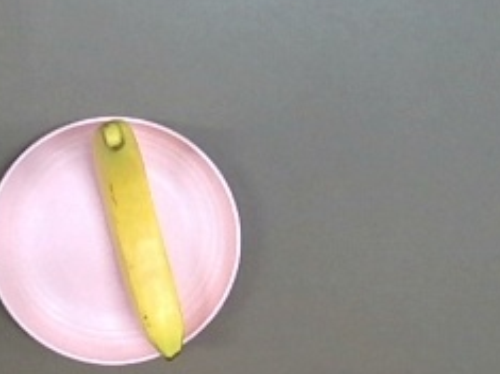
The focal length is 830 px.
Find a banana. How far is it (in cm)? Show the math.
Position in the image: (120, 164)
Endpoints: (107, 122), (169, 358)
Apparent size = √((169 - 107)² + (358 - 122)²) = 244 px
Actual size ≈ 19.0 cm
Distance = focal length · actual size / apparent size = 830 · 19.0 / 244 = 64.6 cm
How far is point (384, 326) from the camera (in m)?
0.682
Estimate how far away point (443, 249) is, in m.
0.674
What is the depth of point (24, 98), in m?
0.642
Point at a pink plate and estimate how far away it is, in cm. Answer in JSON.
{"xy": [50, 245], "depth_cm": 65.2}
